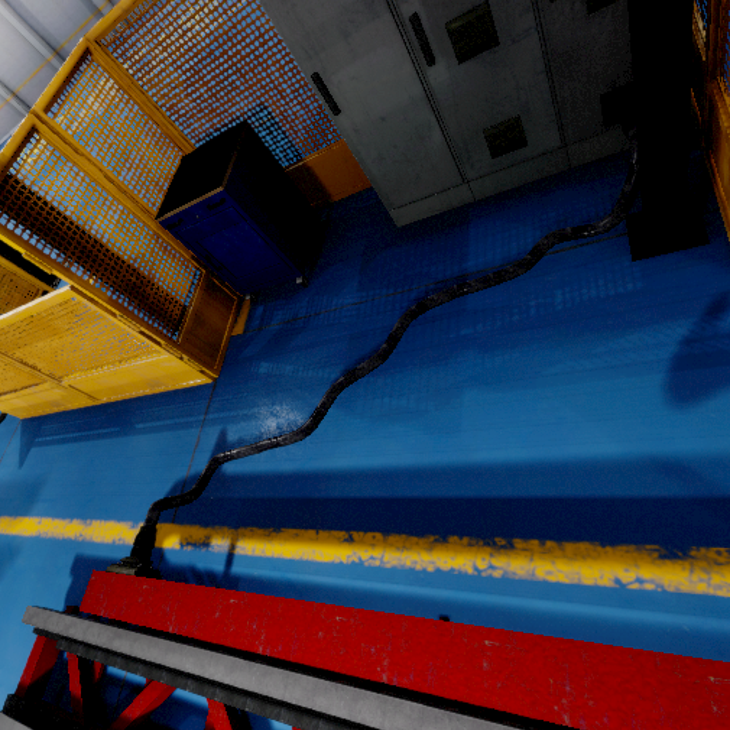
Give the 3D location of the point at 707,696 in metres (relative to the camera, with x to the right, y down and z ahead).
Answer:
(1.03, 1.00, 1.39)

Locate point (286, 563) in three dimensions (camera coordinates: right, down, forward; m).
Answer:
(-0.53, 1.35, 3.04)

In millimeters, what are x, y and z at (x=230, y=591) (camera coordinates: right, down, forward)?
(-733, 1234, 2403)

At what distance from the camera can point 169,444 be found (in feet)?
14.2

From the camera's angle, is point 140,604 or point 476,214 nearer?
point 140,604

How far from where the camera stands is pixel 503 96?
314 cm

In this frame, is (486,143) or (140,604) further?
(486,143)

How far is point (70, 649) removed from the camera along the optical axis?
3.20 meters

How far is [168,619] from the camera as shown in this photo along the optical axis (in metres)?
2.51

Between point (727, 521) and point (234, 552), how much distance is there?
2.91m

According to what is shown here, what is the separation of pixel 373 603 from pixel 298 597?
55 centimetres

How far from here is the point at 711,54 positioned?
2565 millimetres

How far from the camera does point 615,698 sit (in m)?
1.48

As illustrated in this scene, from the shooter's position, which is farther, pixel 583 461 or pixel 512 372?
pixel 512 372

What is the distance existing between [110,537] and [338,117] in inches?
159

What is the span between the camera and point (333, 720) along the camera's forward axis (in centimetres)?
214

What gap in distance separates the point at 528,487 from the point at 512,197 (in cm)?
229

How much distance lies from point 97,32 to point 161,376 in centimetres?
289

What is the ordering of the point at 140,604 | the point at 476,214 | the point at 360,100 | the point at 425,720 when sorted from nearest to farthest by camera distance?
the point at 425,720 < the point at 140,604 < the point at 360,100 < the point at 476,214

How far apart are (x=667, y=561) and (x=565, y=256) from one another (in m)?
1.93

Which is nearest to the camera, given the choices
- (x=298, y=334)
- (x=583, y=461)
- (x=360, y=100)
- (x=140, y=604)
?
(x=583, y=461)

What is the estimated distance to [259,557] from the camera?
10.4ft

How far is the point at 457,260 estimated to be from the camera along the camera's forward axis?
3.66 m
